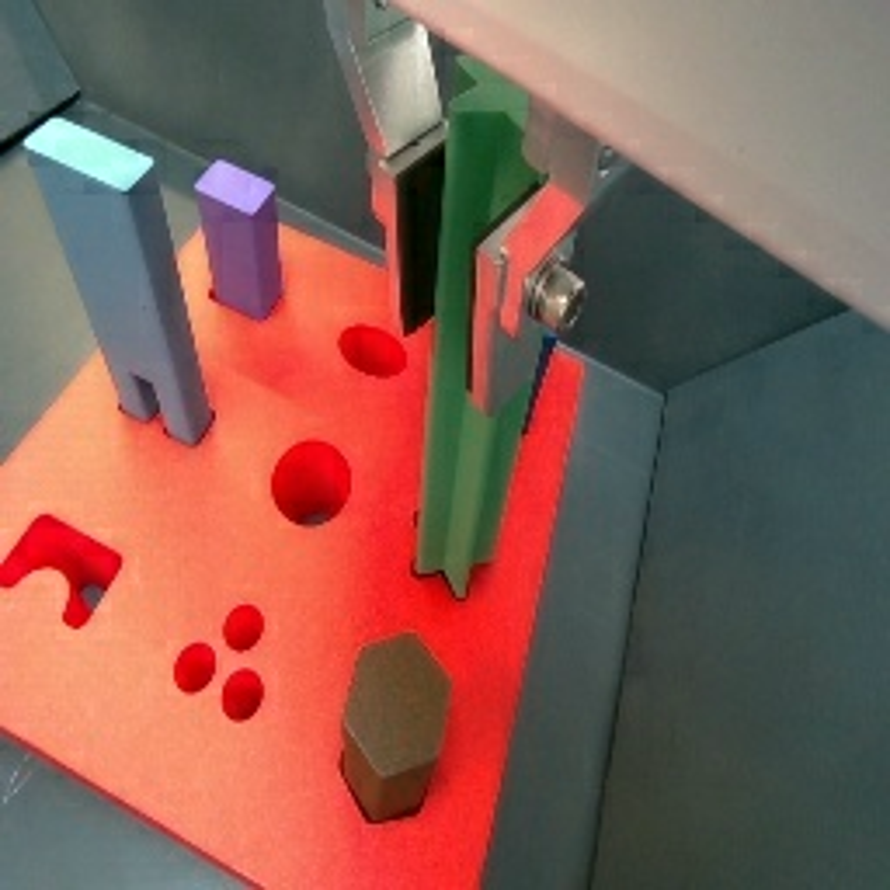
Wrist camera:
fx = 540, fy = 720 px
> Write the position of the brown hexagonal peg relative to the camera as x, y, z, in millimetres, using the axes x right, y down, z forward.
(-11, 57, 157)
